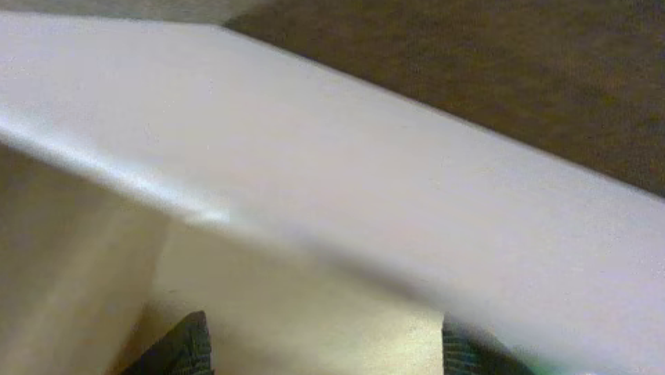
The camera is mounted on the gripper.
From where this photo was taken, how far away is the spot at pixel 581,105? Answer: 12.3 centimeters
Report the depth value at the spot at pixel 517,11. Answer: 11.8 centimeters
Estimate depth: the spot at pixel 586,137. Answer: 12.5 centimeters
Where along the depth axis is the spot at pixel 642,64, counting from the camera? Answer: 11.7 centimeters
Based on this photo, what's the distance between the spot at pixel 270,259 and the spot at pixel 517,11? Answer: 10.5 centimeters
